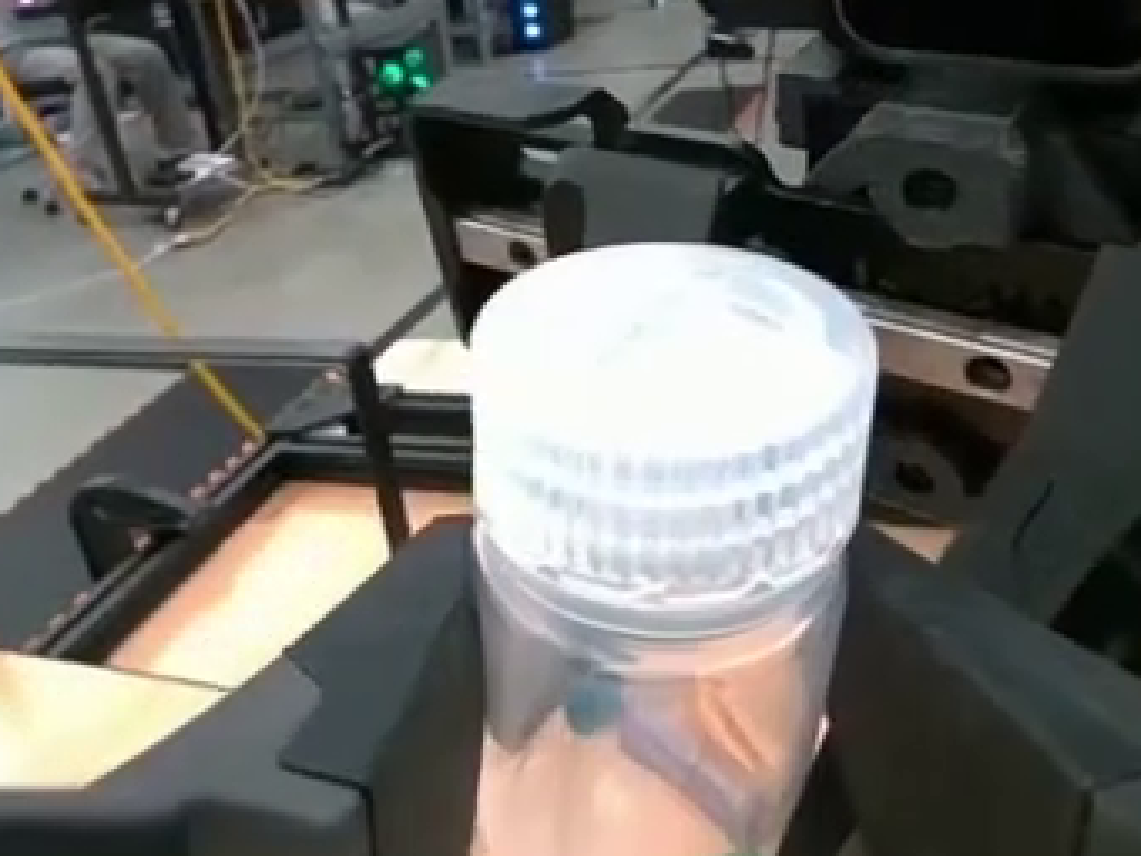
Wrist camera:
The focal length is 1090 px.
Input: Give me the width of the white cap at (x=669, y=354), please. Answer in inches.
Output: Around 1.2in across.
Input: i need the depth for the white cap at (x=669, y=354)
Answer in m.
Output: Around 0.084m.
